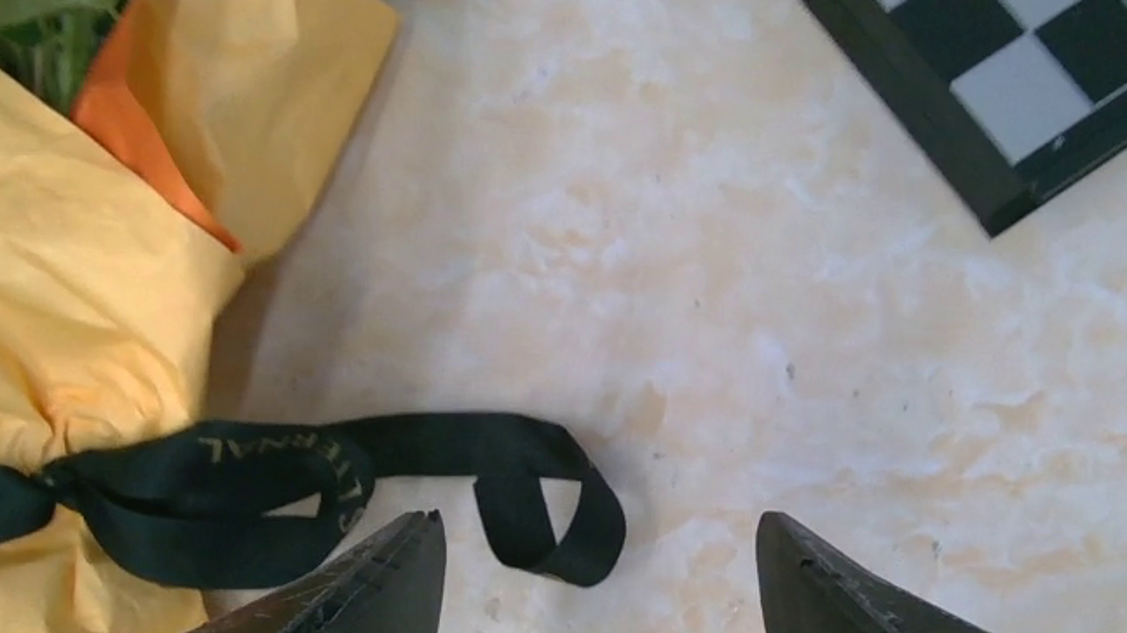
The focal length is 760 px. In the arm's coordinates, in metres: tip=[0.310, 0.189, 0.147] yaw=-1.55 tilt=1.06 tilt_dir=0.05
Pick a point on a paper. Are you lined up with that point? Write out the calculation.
Paper: pixel (56, 283)
Where the gripper would land if it went straight down: (620, 548)
Offset right in the picture ≈ -0.155 m
Offset up in the picture ≈ 0.069 m
Picture right, in the arm's axes = (cos(yaw), sin(yaw)) = (cos(-1.55), sin(-1.55)) = (0.021, -1.000)
Picture up, in the arm's axes = (-sin(yaw), cos(yaw)) = (1.000, 0.021)
Move = offset right × picture right + offset up × picture up = -0.155 × (0.021, -1.000) + 0.069 × (1.000, 0.021) = (0.066, 0.156) m
New position = tip + move = (0.310, 0.189) + (0.066, 0.156) = (0.376, 0.345) m
Length of the move = √(0.066² + 0.156²) = 0.169 m
Lined up (within 0.02 m)? 0.169 ≥ 0.02, so no
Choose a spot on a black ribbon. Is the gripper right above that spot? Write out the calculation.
Black ribbon: pixel (175, 497)
Where the gripper would land if it went straight down: (620, 548)
Offset right in the picture ≈ -0.136 m
Offset up in the picture ≈ 0.013 m
Picture right, in the arm's axes = (cos(yaw), sin(yaw)) = (cos(-1.55), sin(-1.55)) = (0.021, -1.000)
Picture up, in the arm's axes = (-sin(yaw), cos(yaw)) = (1.000, 0.021)
Move = offset right × picture right + offset up × picture up = -0.136 × (0.021, -1.000) + 0.013 × (1.000, 0.021) = (0.010, 0.136) m
New position = tip + move = (0.310, 0.189) + (0.010, 0.136) = (0.320, 0.325) m
Length of the move = √(0.010² + 0.136²) = 0.136 m
Lined up (within 0.02 m)? 0.136 ≥ 0.02, so no
